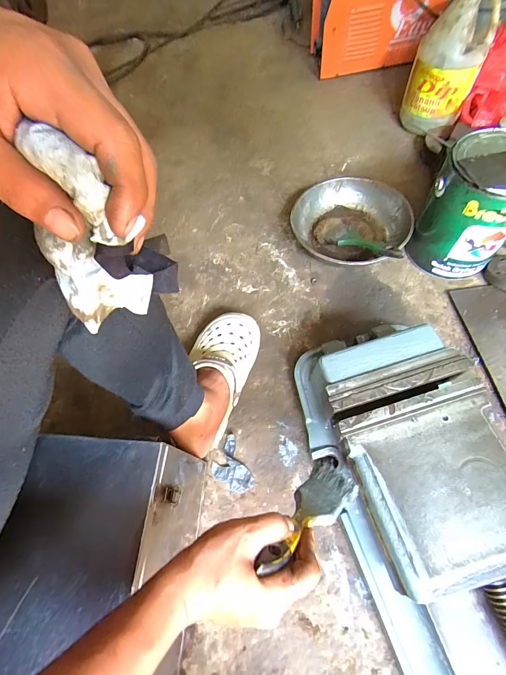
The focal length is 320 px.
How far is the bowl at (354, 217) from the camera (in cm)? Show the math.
Opposite edges: (289, 221), (414, 221)
Real size across the line of sight ≈ 27.2 cm
Apparent size = 414 − 289 = 125 px
Distance = focal length × real size / apparent size = 320 × 27.2 / 125 = 69.6 cm
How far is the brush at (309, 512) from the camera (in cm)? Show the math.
Opposite edges: (338, 460), (258, 576)
Real size across the line of sight ≈ 14.9 cm
Apparent size = √((338 − 258)² + (576 − 460)²) = 141 px
Distance = focal length × real size / apparent size = 320 × 14.9 / 141 = 33.8 cm
